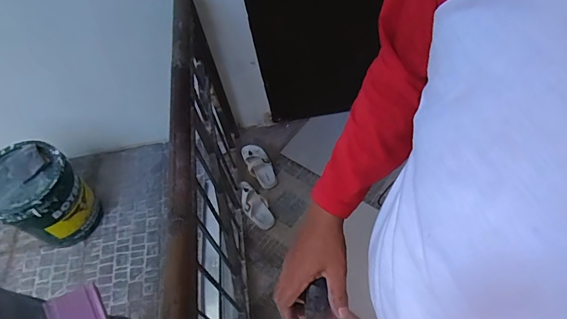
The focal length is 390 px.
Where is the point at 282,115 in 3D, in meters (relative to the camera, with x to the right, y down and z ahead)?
(-0.002, -0.215, 1.959)

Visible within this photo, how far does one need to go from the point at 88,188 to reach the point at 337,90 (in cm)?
125.8

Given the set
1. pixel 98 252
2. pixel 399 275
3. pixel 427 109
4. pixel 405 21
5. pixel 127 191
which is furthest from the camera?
pixel 127 191

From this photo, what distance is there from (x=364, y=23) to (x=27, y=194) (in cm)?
157.6

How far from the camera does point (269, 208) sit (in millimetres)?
1669

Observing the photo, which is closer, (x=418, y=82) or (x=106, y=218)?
(x=418, y=82)

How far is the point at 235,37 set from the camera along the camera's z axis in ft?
5.85

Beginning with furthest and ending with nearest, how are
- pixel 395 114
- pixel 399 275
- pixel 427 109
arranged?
pixel 395 114
pixel 399 275
pixel 427 109

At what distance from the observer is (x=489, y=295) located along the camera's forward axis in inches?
9.38

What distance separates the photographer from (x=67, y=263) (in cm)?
159.8

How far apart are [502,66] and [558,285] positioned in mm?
123

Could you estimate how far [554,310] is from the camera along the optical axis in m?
0.20

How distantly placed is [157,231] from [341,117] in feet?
3.25

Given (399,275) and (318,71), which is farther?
(318,71)

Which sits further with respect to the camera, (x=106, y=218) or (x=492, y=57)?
(x=106, y=218)

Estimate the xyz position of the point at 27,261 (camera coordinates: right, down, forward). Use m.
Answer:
(-1.038, 0.419, 1.659)

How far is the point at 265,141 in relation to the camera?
1.88 metres

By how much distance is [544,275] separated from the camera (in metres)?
0.20

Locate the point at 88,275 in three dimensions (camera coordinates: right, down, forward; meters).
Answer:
(-0.759, 0.458, 1.573)

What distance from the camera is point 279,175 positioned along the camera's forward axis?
5.797 feet

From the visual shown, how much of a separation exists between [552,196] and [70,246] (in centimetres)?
179.2

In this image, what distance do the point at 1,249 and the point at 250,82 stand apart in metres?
1.26

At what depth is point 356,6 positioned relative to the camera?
1.87m
